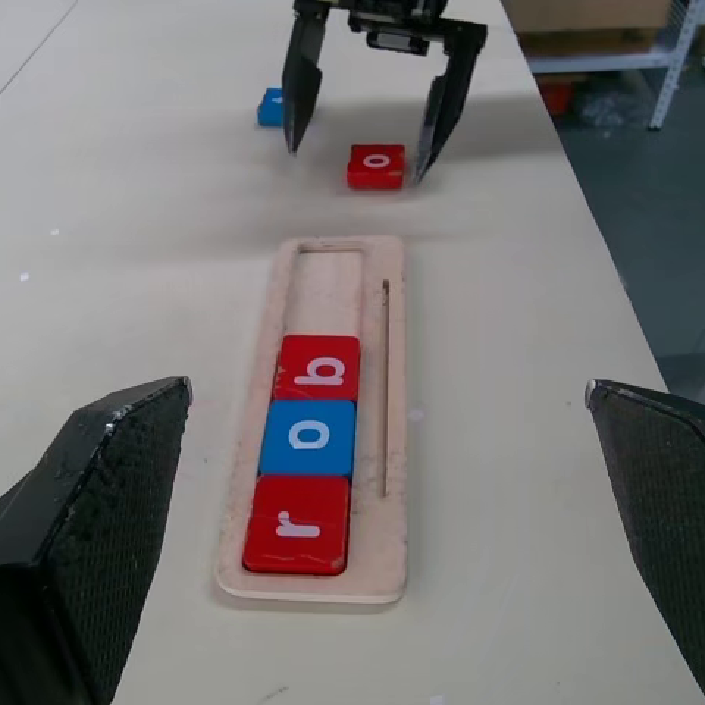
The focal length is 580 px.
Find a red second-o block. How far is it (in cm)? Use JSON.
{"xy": [376, 165], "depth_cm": 30.2}
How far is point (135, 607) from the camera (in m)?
0.077
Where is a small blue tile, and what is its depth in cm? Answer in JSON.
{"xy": [309, 434], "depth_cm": 20.1}
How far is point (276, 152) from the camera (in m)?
0.330
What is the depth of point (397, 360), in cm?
22.3
